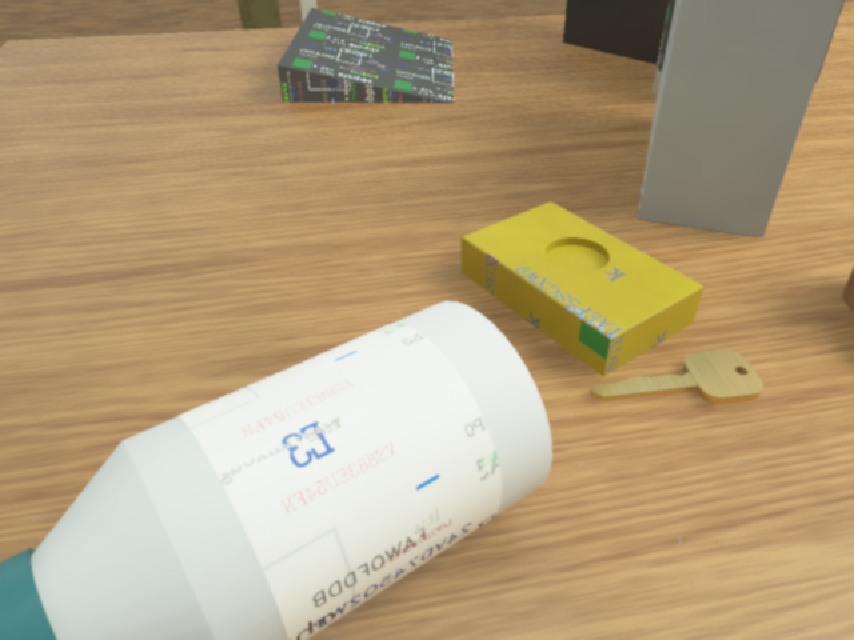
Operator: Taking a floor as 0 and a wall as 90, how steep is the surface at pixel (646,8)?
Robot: 90°
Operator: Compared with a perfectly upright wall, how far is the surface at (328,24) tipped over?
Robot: 78°
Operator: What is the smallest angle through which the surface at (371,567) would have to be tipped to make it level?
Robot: 83°
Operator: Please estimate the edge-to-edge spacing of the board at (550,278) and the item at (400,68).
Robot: 15.5 cm
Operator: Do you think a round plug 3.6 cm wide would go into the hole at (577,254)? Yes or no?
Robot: No
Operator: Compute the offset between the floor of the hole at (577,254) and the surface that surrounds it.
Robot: 0.4 cm
